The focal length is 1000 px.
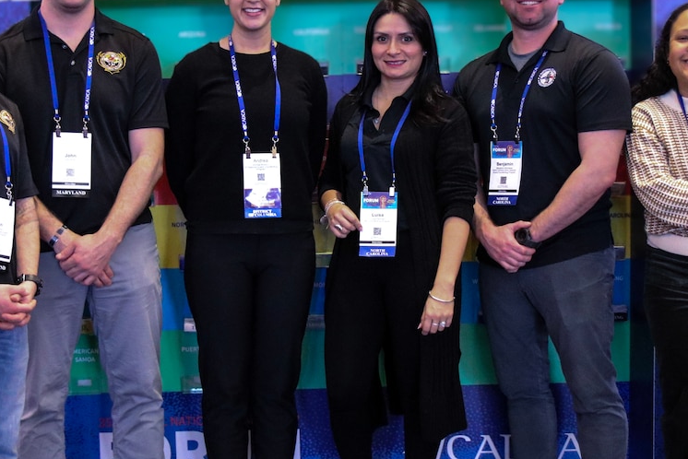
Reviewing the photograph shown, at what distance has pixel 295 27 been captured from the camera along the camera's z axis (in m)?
3.46

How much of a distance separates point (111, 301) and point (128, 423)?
1.22ft

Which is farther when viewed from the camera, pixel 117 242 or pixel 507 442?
pixel 507 442

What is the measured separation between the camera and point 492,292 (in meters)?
3.05

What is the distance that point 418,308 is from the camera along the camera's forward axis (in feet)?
9.47

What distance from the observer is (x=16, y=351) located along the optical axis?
249 cm

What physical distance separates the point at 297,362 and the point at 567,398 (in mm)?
987

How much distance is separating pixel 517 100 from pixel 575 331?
70 cm

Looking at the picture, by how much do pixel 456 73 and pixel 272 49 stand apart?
0.74m

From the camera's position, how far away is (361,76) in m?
3.01

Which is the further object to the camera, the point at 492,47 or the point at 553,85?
the point at 492,47

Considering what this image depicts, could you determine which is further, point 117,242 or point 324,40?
point 324,40

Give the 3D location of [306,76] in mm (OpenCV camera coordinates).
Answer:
(-111, -454, 2985)

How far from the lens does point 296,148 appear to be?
2.93 metres

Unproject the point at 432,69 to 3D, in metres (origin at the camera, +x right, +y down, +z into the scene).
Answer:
(0.26, -0.47, 2.94)

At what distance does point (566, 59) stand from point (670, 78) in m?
0.31

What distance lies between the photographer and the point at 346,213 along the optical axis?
288 centimetres

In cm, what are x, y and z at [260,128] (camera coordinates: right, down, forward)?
(-24, -29, 290)

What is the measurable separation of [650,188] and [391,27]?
860 mm

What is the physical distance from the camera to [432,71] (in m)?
2.94

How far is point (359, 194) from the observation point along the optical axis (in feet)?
9.51
